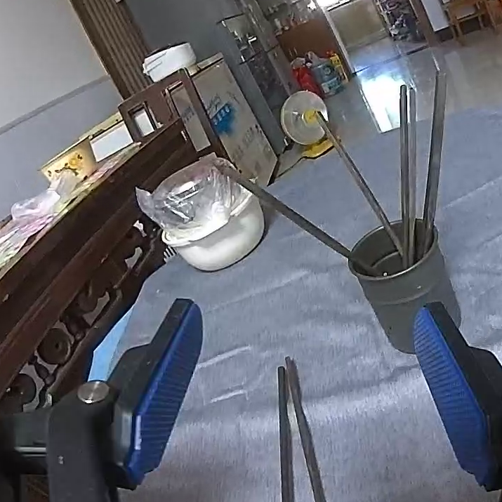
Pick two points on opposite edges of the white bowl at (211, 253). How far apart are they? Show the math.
Real size ≈ 15.0 cm
Edge pixels: (180, 255), (263, 220)
Size in the image = √((263 − 180)² + (255 − 220)²) = 90 px
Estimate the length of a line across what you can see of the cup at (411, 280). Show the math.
Real size ≈ 7.1 cm
Edge pixels: (370, 304), (444, 262)
Size in the image = √((444 − 370)² + (304 − 262)²) = 85 px
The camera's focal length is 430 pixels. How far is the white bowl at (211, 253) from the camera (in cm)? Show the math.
Depth = focal length × real size ÷ size in the image = 430 × 15.0 ÷ 90 = 71.7 cm
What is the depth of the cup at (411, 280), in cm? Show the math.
Depth = focal length × real size ÷ size in the image = 430 × 7.1 ÷ 85 = 35.9 cm
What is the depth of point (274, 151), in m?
3.052
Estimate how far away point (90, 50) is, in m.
2.410
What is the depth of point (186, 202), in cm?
64.9
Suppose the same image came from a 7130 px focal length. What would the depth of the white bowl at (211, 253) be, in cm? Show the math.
Depth = focal length × real size ÷ size in the image = 7130 × 15.0 ÷ 90 = 1188.3 cm
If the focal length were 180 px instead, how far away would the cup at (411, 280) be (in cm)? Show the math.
Depth = focal length × real size ÷ size in the image = 180 × 7.1 ÷ 85 = 15.0 cm
